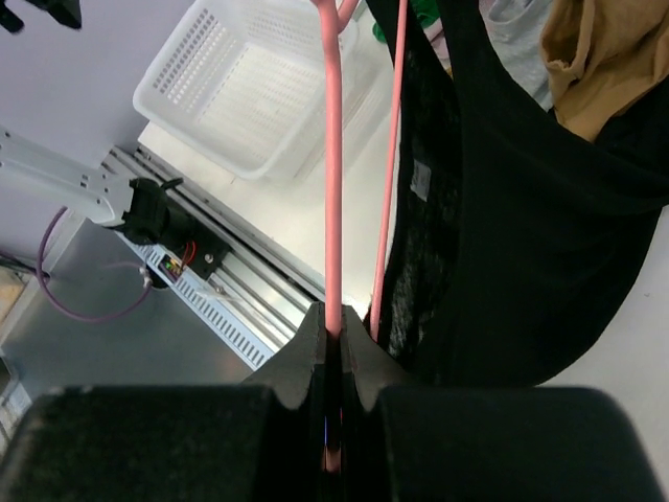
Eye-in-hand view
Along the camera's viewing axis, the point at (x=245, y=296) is 62.5 centimetres out.
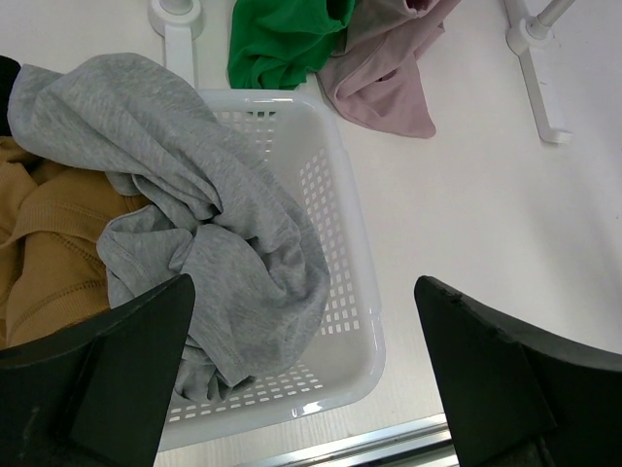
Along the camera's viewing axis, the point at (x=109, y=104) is 22.6 centimetres out.
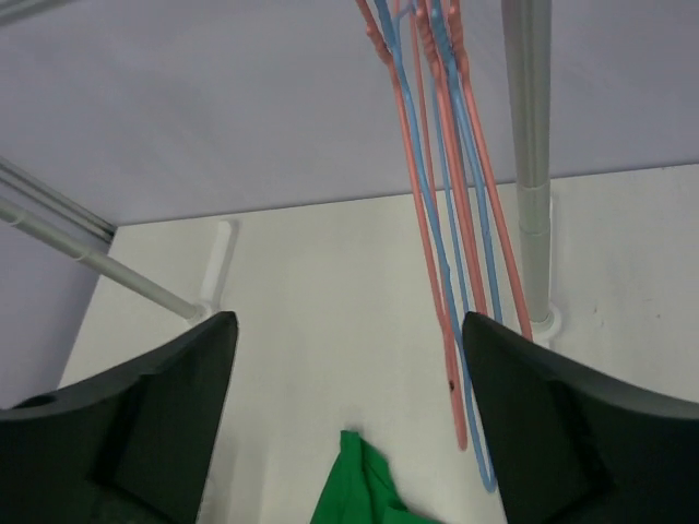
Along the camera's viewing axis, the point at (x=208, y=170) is 69.2 centimetres out.
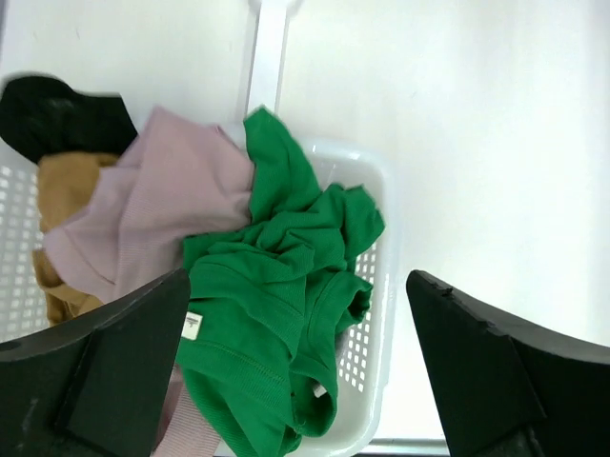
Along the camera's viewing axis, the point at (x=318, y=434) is 28.2 centimetres out.
